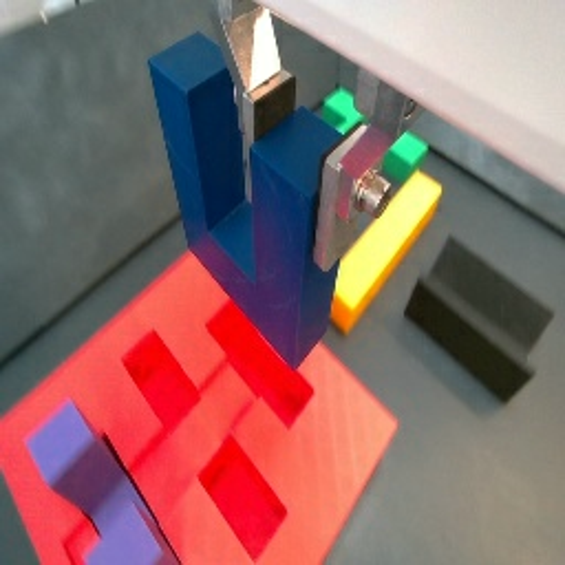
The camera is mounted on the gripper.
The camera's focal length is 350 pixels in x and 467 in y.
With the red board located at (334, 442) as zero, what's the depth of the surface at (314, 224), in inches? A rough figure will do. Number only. -5
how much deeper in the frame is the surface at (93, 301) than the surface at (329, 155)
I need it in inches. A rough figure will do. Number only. 11
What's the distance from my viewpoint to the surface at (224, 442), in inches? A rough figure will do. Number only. 11
